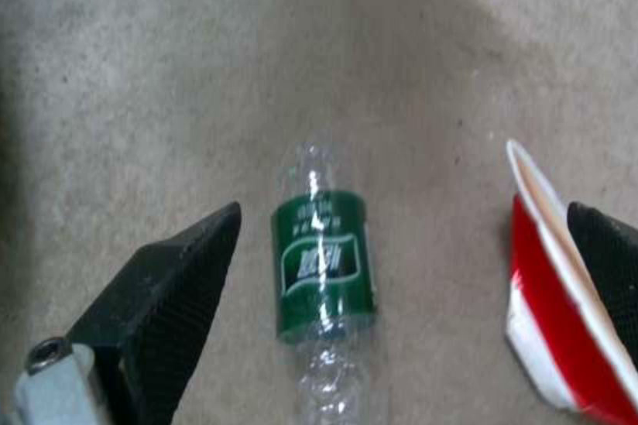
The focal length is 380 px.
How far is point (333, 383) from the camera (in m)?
0.222
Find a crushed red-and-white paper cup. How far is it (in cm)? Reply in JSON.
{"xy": [561, 334], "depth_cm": 23.4}
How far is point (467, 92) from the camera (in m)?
0.315
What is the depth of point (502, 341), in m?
0.245
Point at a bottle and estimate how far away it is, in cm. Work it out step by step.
Position in the image: (327, 299)
Endpoints: (277, 306), (375, 293)
Apparent span = √((375 − 277)² + (306 − 293)²) = 99 px
Physical span ≈ 5.5 cm
Distance = focal length × physical span ÷ apparent span = 380 × 5.5 ÷ 99 = 21.1 cm
